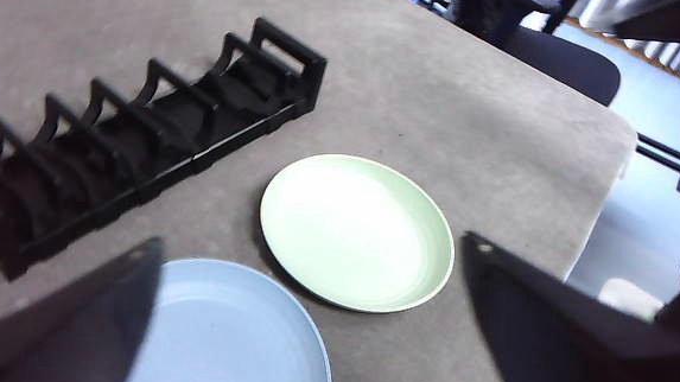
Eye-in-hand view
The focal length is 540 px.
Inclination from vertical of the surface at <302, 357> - 56 deg
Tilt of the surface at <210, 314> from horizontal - 3 deg
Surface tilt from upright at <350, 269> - 89 deg
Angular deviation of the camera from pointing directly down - 46 deg
